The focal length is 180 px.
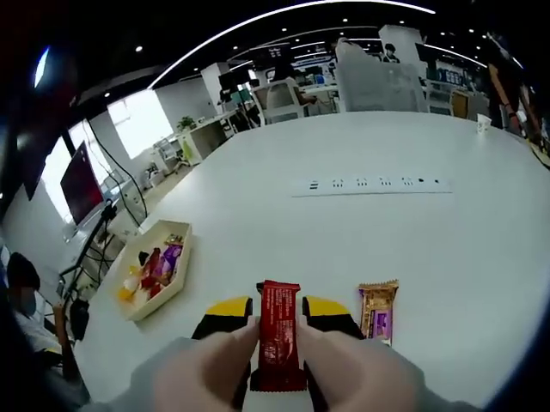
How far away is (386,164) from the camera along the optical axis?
0.296 m

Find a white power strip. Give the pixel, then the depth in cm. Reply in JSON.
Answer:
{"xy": [374, 183], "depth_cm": 26.5}

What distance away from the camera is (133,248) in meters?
0.294

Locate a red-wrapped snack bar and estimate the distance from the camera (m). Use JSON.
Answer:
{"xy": [279, 338], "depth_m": 0.082}

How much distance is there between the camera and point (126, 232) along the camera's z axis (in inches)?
13.11

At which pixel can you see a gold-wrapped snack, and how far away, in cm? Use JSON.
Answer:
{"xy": [378, 311], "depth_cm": 12.1}

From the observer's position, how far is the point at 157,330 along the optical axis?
0.534 ft

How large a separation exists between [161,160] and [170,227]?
4.436 metres

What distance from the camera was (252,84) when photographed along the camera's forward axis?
302.2cm

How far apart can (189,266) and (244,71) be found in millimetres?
3800

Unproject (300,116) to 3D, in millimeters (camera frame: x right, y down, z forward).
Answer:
(237, -1018, 1718)

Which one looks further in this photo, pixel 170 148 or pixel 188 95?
pixel 188 95

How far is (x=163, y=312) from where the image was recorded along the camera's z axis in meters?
0.185

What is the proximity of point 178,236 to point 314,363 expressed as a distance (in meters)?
0.301

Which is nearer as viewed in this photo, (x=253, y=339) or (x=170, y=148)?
(x=253, y=339)

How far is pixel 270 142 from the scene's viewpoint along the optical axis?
1.916ft

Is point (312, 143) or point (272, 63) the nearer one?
point (312, 143)

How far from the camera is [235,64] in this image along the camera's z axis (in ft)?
15.681

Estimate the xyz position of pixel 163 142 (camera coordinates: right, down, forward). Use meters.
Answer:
(-2.804, -1.716, 3.587)

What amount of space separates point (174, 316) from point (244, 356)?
0.180 m
